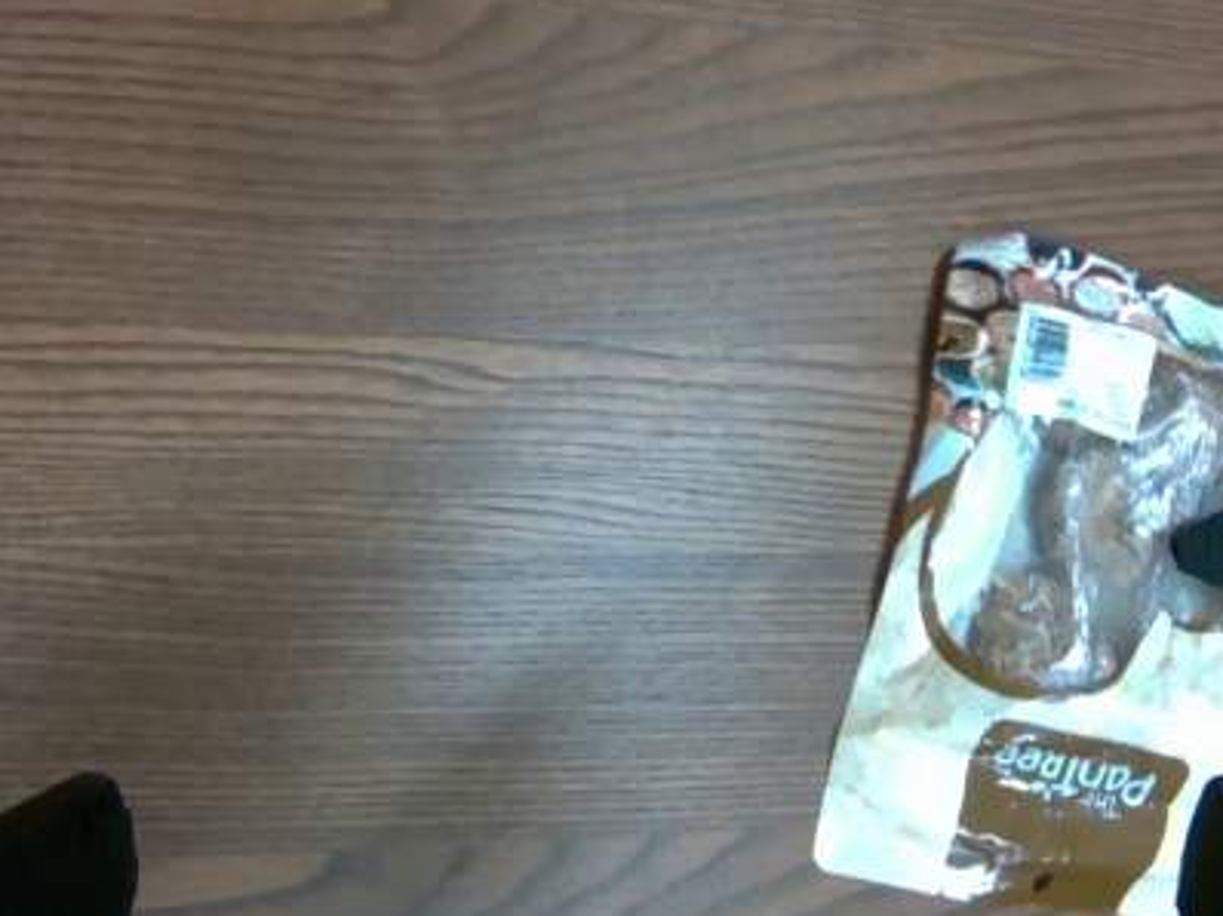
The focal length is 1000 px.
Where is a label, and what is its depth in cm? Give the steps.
Location: (1083, 376)
Edges: (1011, 356), (1149, 388)
Size in the image = √((1149 − 1011)² + (388 − 356)²) = 142 px
Physical size ≈ 5.1 cm
Depth = focal length × physical size ÷ size in the image = 1000 × 5.1 ÷ 142 = 35.9 cm
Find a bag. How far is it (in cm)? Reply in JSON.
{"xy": [1052, 662], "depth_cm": 34.6}
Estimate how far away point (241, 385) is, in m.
0.32
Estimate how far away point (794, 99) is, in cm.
36.6
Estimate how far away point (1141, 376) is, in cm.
35.5
